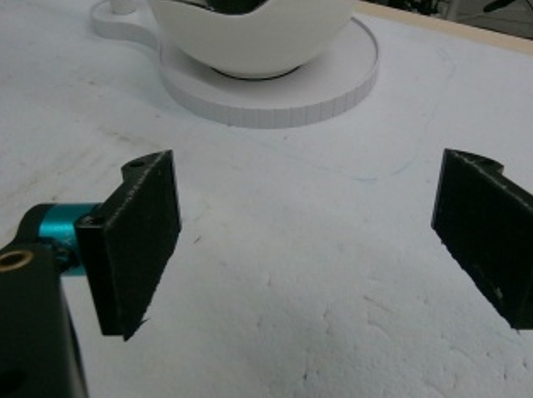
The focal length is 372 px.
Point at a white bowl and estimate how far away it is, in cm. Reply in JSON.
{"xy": [252, 29], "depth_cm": 19.6}
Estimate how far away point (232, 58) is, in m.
0.22
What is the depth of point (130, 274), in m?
0.08
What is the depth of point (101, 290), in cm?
7.5
